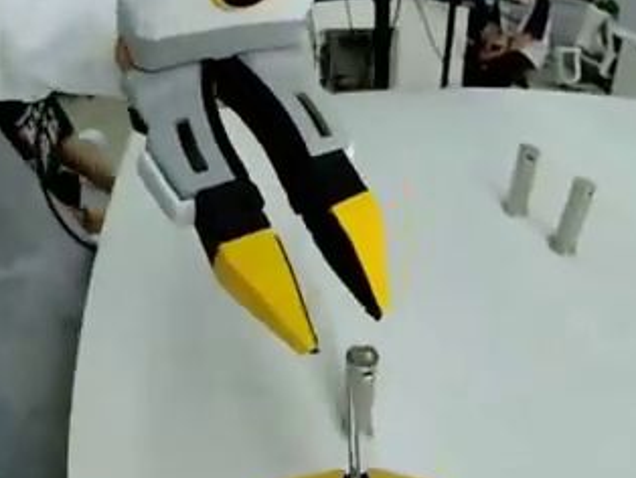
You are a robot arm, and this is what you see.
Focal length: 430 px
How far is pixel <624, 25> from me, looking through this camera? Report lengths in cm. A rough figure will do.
384 centimetres.
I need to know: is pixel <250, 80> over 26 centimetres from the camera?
No.
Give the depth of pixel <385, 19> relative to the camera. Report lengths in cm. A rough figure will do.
84 centimetres.
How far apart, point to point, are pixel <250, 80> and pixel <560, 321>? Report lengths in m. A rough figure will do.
0.24 metres.
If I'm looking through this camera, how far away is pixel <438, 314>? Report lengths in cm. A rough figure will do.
27 centimetres.
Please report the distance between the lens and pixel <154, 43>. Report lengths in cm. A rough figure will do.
14 centimetres.
